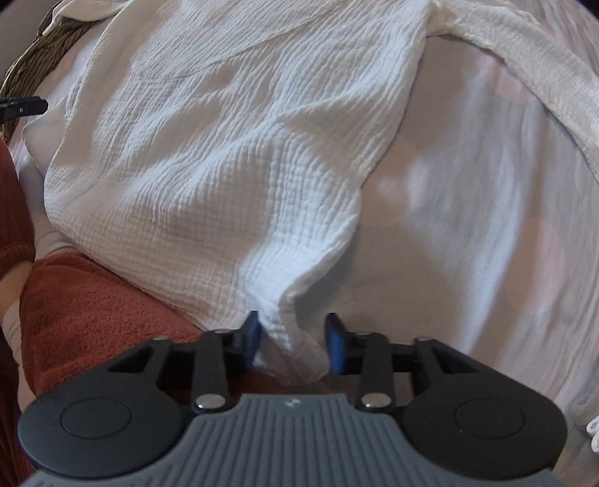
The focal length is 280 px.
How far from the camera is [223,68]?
21.5 centimetres

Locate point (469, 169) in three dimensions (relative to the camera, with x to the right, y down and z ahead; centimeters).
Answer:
(12.3, -5.4, 17.3)

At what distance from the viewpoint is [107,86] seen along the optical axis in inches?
9.97

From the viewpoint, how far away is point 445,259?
16.8 cm

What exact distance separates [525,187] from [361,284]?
15.3cm

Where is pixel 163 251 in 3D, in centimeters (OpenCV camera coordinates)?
(-10.0, 0.5, 19.1)

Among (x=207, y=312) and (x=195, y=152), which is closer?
(x=207, y=312)

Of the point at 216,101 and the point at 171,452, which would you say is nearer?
the point at 171,452

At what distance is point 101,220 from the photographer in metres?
0.199

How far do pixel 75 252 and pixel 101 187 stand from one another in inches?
2.77

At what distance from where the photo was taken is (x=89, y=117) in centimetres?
25.1

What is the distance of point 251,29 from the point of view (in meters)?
0.222

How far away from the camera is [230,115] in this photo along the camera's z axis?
0.208 meters

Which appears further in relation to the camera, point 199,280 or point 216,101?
point 216,101

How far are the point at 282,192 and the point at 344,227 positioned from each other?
0.138ft

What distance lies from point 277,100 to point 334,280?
0.470 ft

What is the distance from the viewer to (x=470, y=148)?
17.5cm

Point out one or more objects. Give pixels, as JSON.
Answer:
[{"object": "rust-red fuzzy garment", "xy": [92, 300]}]
